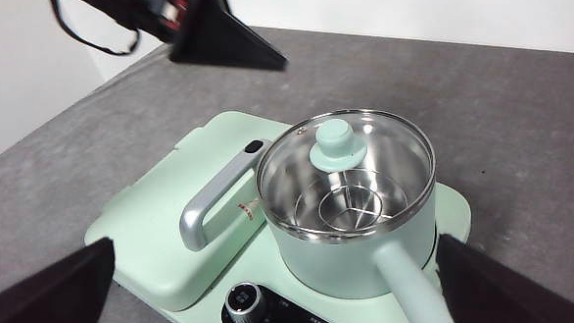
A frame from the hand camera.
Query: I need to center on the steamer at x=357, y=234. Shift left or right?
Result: right
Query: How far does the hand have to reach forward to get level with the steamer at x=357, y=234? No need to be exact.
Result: 0.18 metres
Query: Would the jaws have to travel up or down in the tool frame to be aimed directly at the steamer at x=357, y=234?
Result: down
